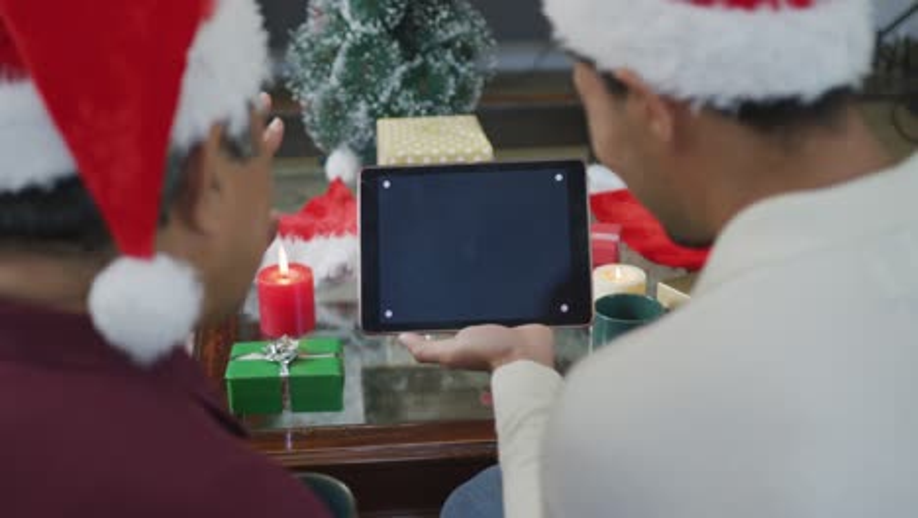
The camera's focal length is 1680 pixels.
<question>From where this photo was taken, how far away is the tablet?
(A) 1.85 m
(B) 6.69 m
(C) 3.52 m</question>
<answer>(A) 1.85 m</answer>
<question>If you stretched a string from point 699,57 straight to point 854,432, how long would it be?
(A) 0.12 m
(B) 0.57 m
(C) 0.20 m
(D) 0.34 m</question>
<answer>(D) 0.34 m</answer>
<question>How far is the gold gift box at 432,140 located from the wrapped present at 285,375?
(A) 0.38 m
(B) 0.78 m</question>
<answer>(A) 0.38 m</answer>
